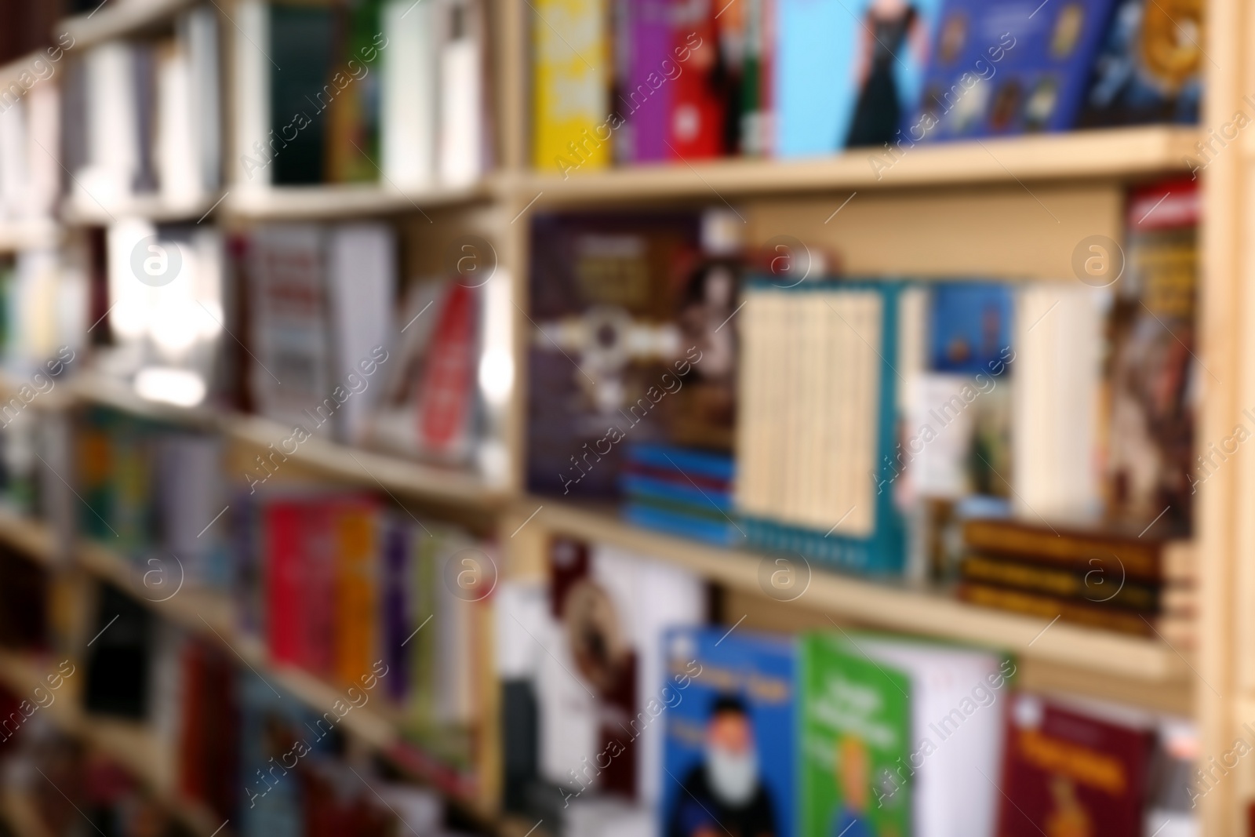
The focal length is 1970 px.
[INFO] greater camera distance (the book cover at 1156,364, the white book cover at 645,627): The white book cover.
[INFO] greater camera distance (the stacked books lying flat at 1082,577, the purple book cover at 397,608): The purple book cover.
[INFO] greater camera distance (the blue book cover at 885,467, the yellow book cover at 355,591): The yellow book cover.
[INFO] the book cover at 1156,364 tip-to-tip length: 0.25 m.
